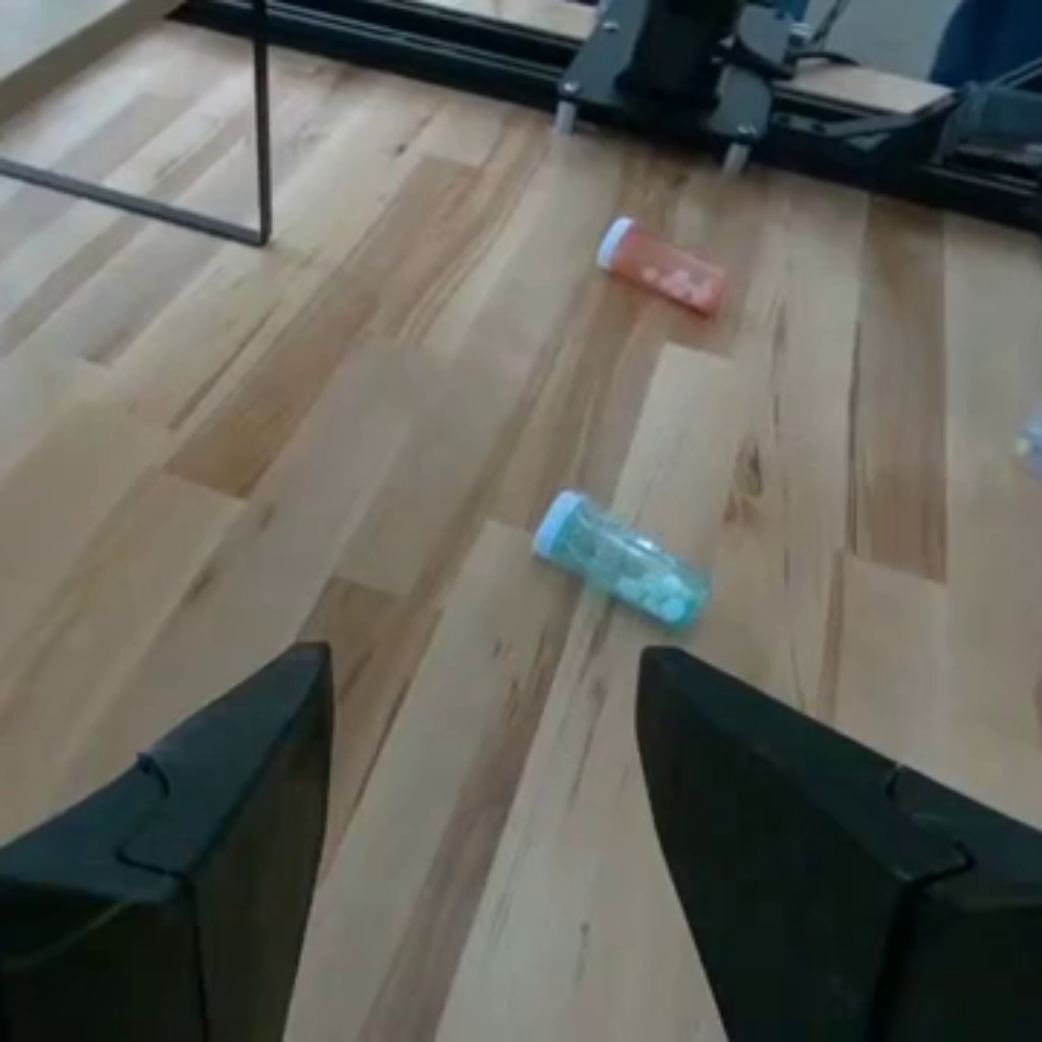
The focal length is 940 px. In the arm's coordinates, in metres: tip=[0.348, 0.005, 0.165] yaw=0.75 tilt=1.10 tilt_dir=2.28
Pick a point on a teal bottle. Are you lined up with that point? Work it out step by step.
Teal bottle: pixel (623, 560)
Where the gripper would land if lowered vertically: below the image
Error right in the image ≈ 0.075 m
Error up in the image ≈ 0.160 m
Image right, in the arm's axes = (cos(yaw), sin(yaw)) = (cos(0.75), sin(0.75)) = (0.732, 0.682)
Image up, in the arm's axes = (-sin(yaw), cos(yaw)) = (-0.682, 0.732)
Move = error right * image right + error up * image up = 0.075 * (0.732, 0.682) + 0.160 * (-0.682, 0.732) = (-0.054, 0.168) m
Goal = tip + move = (0.348, 0.005) + (-0.054, 0.168) = (0.294, 0.173) m
Length of the move = sqrt((-0.054)^2 + 0.168^2) = 0.176 m
Lined up (within 0.02 m)? 0.176 >= 0.02, so no
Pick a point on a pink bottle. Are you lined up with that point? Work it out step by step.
Pink bottle: pixel (664, 273)
Where the gripper would land if lowered vertically: below the image
Error right in the image ≈ 0.124 m
Error up in the image ≈ 0.350 m
Image right, in the arm's axes = (cos(yaw), sin(yaw)) = (cos(0.75), sin(0.75)) = (0.732, 0.682)
Image up, in the arm's axes = (-sin(yaw), cos(yaw)) = (-0.682, 0.732)
Move = error right * image right + error up * image up = 0.124 * (0.732, 0.682) + 0.350 * (-0.682, 0.732) = (-0.148, 0.341) m
Goal = tip + move = (0.348, 0.005) + (-0.148, 0.341) = (0.200, 0.346) m
Length of the move = sqrt((-0.148)^2 + 0.341^2) = 0.372 m
Lined up (within 0.02 m)? 0.372 >= 0.02, so no
